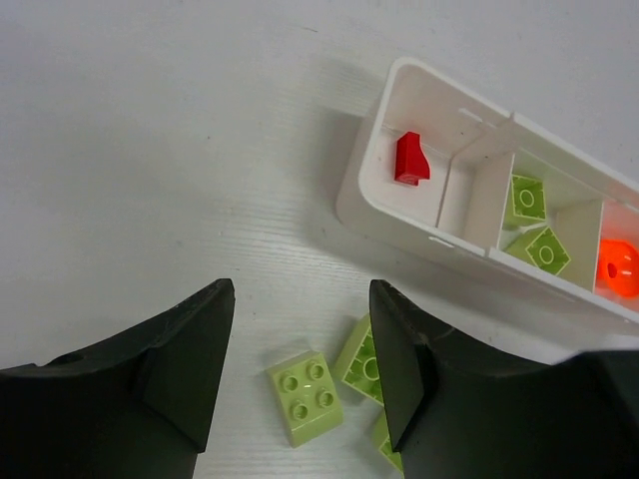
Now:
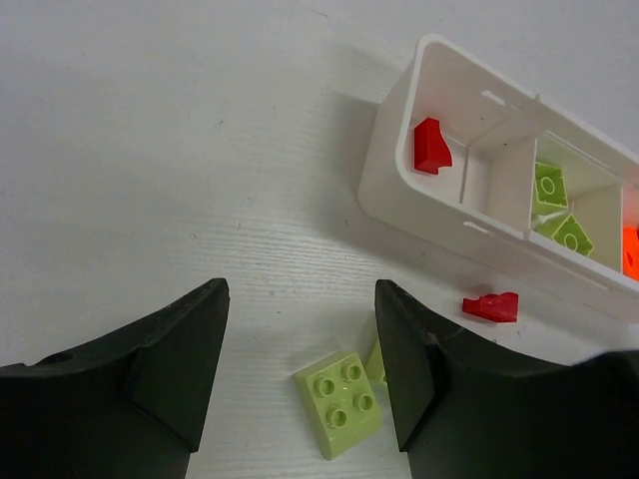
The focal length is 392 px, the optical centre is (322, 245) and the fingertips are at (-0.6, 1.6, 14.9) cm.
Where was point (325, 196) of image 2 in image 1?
[305, 206]
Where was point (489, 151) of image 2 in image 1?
[472, 162]
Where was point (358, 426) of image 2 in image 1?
[319, 420]
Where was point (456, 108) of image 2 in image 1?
[437, 122]
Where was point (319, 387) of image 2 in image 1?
[284, 383]
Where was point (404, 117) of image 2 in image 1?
[370, 141]
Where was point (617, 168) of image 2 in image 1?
[596, 183]
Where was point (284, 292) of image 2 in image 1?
[260, 295]
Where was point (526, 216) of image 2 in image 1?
[497, 231]
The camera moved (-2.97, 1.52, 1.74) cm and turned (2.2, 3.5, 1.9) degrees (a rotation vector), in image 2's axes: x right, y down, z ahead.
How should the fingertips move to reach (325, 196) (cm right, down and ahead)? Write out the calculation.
In image 1: (305, 206)
Lens distortion: small
Corrected for the turn = (305, 206) rotated by (-2.2, -3.5, -1.9) degrees = (280, 222)
Shift in x = 280 - 325 = -45 px
Pixels from centre = 280 - 322 = -42 px
Depth = (focal length * move right - pixels from centre * move ahead) / shift = (392 * (-2.97) - (-42) * 1.74) / (-45) = (-1164.24 - (-73.08)) / (-45) = -1091.16 / (-45) = 24.2 cm
Right of the camera = (x - centre x) * depth / focal length = (325 - 322) * 24.2 / 392 = 0.2 cm
Down from the camera = (y - centre y) * depth / focal length = (196 - 245) * 24.2 / 392 = -3.0 cm
From the fingertips = (right, down, depth) - fingertips = (0.2, -3.0, 24.2) - (-0.6, 1.6, 14.9) = (0.8, -4.6, 9.3) cm
Between the fingers? no
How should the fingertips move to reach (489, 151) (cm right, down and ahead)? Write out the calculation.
In image 1: (472, 162)
Lens distortion: small
Corrected for the turn = (472, 162) rotated by (-2.2, -3.5, -1.9) degrees = (442, 175)
Shift in x = 442 - 489 = -47 px
Pixels from centre = 442 - 322 = 120 px
Depth = (focal length * move right - pixels from centre * move ahead) / shift = (392 * (-2.97) - 120 * 1.74) / (-47) = (-1164.24 - 208.8) / (-47) = -1373.04 / (-47) = 29.2 cm
Right of the camera: about 12.6 cm
Down from the camera: about -7.0 cm
From the fingertips = (right, down, depth) - fingertips = (12.6, -7.0, 29.2) - (-0.6, 1.6, 14.9) = (13.2, -8.6, 14.3) cm
Between the fingers? no
